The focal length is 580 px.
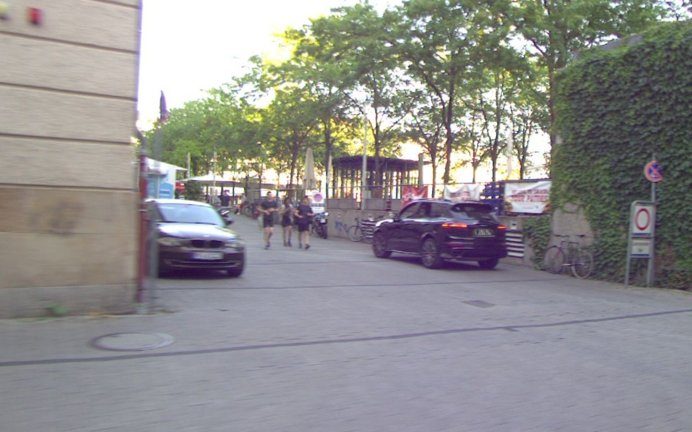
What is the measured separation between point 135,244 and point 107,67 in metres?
2.29

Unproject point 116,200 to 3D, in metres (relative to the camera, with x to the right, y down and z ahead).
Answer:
(-2.78, -0.18, 7.38)

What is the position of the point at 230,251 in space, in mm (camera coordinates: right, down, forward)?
(-2078, 632, 10894)

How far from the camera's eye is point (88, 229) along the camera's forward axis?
23.7 feet

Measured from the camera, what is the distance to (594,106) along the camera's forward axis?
13462mm

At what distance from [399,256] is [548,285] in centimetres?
570

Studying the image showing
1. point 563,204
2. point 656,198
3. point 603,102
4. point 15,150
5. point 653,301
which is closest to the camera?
point 15,150

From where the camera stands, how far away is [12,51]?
271 inches

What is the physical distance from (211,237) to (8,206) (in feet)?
14.1

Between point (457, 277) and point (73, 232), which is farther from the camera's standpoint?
point (457, 277)

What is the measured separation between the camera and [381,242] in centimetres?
1689

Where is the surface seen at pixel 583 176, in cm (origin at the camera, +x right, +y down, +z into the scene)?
(582, -93, 1385)

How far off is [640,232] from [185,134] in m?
62.4

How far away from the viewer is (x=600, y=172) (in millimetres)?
13269

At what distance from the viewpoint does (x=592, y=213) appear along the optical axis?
1364 centimetres

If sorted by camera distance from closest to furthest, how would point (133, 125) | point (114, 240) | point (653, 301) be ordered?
1. point (114, 240)
2. point (133, 125)
3. point (653, 301)

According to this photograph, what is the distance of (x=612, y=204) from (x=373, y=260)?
6051 mm

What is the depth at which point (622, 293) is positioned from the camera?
10.8m

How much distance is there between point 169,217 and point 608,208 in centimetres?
1016

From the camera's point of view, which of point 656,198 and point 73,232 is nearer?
point 73,232

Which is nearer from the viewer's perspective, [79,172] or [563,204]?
[79,172]

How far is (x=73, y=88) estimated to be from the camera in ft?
23.4

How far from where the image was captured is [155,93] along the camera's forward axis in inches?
293
